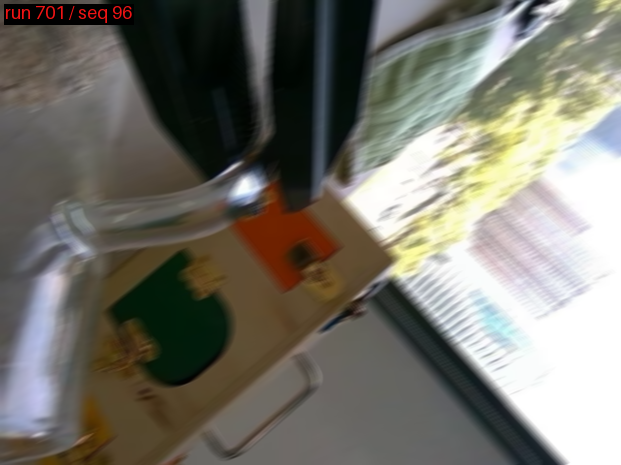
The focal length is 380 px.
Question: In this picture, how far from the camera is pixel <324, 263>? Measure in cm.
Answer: About 24.6 centimetres

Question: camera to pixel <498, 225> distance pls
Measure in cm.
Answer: About 102.4 centimetres

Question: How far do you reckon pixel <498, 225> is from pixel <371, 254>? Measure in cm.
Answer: About 90.8 centimetres

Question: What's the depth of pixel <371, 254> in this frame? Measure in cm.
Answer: About 24.7 centimetres

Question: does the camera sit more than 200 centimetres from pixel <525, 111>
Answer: Nope

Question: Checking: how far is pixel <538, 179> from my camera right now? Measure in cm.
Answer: About 100.7 centimetres

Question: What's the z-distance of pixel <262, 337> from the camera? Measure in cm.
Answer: About 24.2 centimetres

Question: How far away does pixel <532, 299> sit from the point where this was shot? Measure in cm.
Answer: About 98.6 centimetres

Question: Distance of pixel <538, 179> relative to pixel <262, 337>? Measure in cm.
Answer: About 101.6 centimetres

